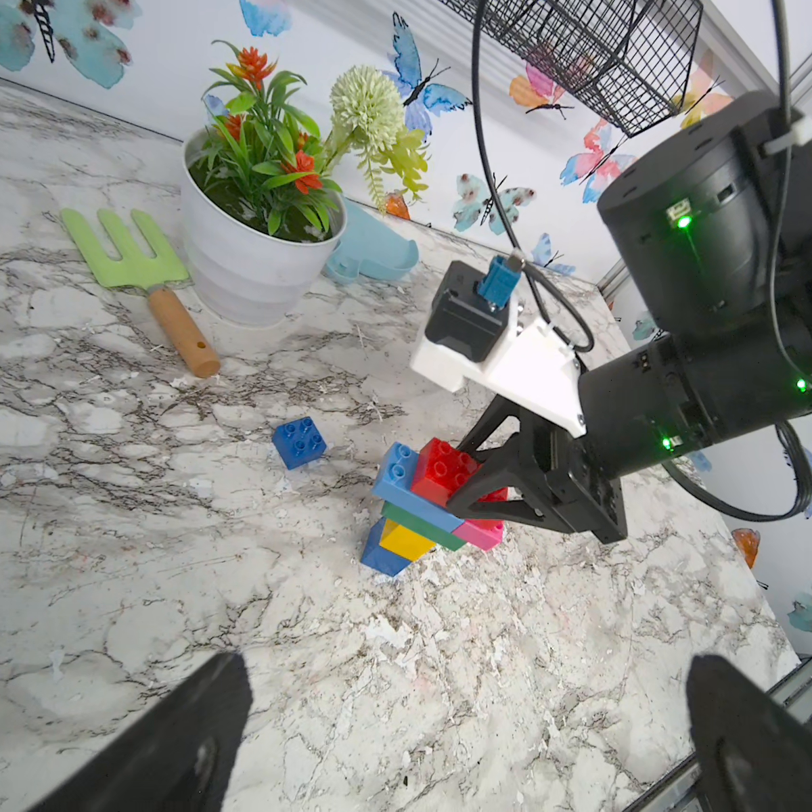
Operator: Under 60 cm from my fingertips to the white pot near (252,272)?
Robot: yes
